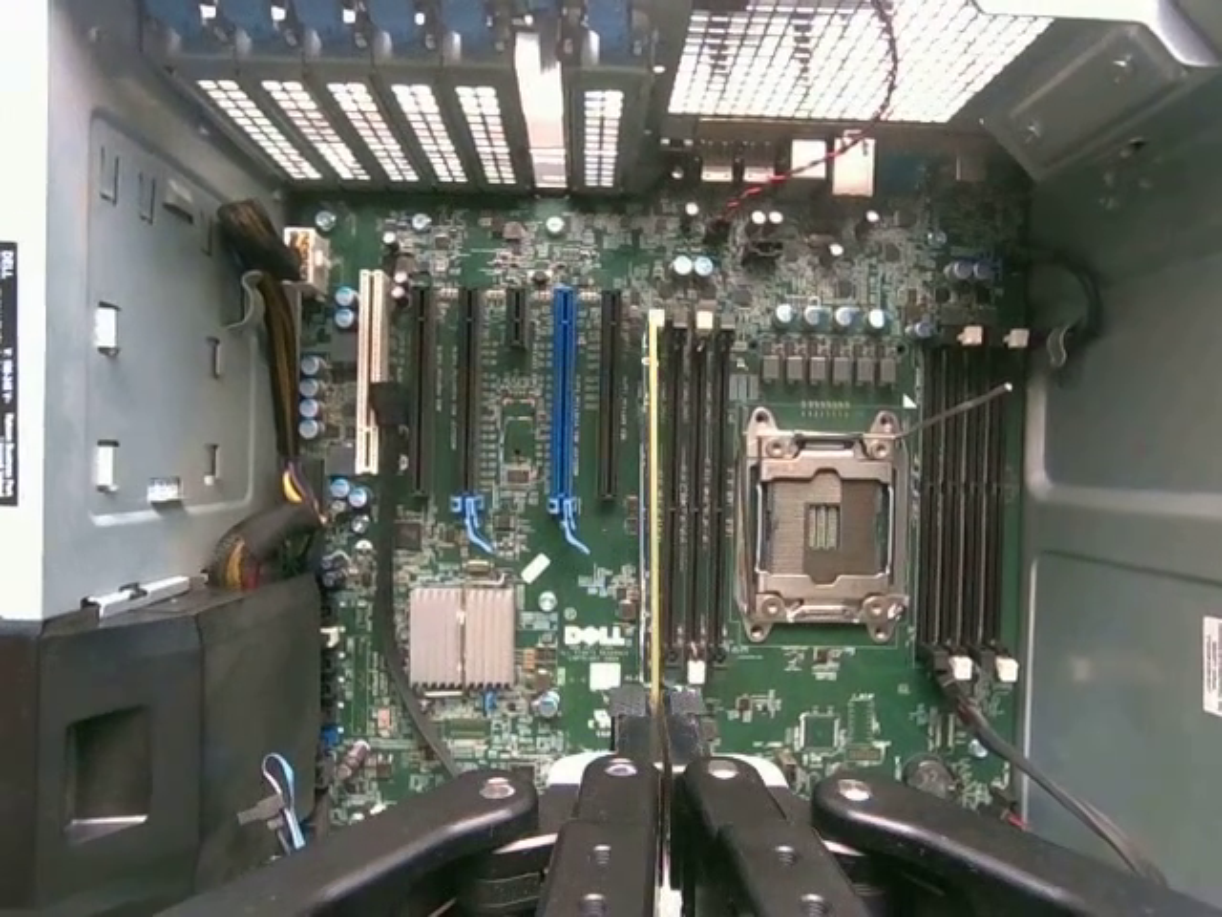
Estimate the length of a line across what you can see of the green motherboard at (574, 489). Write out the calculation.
Physical size ~ 30.3 cm
Endpoints: (331, 496), (1018, 478)
Apparent size = sqrt((1018 - 331)**2 + (496 - 478)**2) = 687 px
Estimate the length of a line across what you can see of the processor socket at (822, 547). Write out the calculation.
Physical size ~ 8.3 cm
Endpoints: (822, 434), (822, 623)
Apparent size = 623 - 434 = 189 px
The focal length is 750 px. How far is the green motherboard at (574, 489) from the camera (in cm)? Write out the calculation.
Depth = focal length * physical size / apparent size = 750 * 30.3 / 687 = 33.1 cm
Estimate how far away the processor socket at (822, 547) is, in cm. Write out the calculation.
Depth = focal length * physical size / apparent size = 750 * 8.3 / 189 = 32.9 cm
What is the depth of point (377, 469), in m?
0.315
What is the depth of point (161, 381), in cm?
23.4
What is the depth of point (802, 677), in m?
0.335
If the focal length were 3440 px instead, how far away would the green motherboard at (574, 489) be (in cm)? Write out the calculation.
Depth = focal length * physical size / apparent size = 3440 * 30.3 / 687 = 151.7 cm
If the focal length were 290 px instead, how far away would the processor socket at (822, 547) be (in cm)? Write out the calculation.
Depth = focal length * physical size / apparent size = 290 * 8.3 / 189 = 12.7 cm
